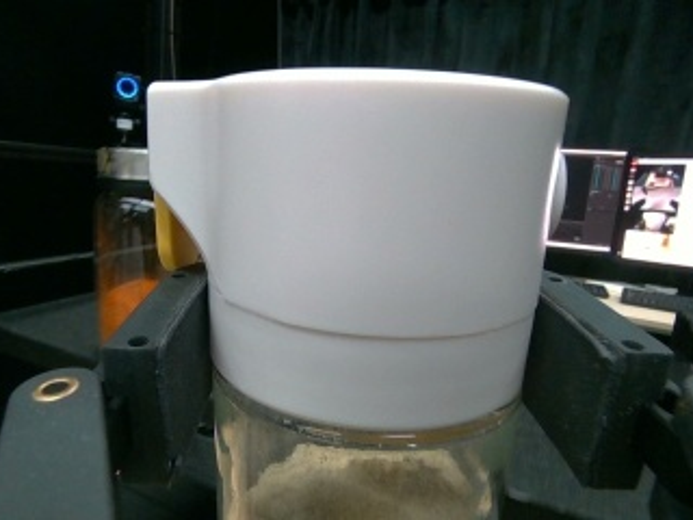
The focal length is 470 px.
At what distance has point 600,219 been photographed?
1647 mm

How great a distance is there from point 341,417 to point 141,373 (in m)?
0.028

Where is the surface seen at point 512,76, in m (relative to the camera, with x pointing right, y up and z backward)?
(0.639, 0.709, -1.856)

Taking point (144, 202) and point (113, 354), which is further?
point (144, 202)

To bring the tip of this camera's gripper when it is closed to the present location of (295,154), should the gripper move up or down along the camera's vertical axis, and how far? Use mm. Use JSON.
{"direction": "up", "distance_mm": 19}

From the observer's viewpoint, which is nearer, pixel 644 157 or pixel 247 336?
pixel 247 336

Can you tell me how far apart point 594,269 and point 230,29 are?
1493mm

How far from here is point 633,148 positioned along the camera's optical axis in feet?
5.370

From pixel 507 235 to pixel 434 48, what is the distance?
2128 mm

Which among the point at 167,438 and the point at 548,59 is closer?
the point at 167,438

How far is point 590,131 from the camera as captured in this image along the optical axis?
5.718 feet

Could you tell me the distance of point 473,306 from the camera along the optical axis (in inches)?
2.57

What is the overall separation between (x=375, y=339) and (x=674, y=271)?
1.898 m

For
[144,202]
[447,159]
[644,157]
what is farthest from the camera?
[644,157]

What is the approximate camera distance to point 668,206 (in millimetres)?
1540

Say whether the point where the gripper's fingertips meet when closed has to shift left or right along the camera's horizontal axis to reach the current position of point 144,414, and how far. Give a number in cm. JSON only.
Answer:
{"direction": "left", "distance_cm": 3.1}

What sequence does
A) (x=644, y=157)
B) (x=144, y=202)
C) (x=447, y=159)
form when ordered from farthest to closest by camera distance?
1. (x=644, y=157)
2. (x=144, y=202)
3. (x=447, y=159)

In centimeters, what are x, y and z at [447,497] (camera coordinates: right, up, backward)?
(1.5, -3.6, -7.1)

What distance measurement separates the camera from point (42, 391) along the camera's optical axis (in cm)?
6.2

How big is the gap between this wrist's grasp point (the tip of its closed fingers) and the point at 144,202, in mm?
139

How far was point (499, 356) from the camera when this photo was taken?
0.071 m

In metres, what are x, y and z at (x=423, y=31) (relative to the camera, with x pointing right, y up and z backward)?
(0.317, 0.950, -1.970)

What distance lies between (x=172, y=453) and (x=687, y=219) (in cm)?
181.5

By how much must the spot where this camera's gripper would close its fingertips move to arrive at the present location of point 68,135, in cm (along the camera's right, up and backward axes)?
(-67.2, 30.6, -97.7)

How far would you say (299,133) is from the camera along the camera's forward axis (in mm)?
57

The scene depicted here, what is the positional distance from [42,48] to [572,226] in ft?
5.453

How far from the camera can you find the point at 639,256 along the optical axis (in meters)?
1.600
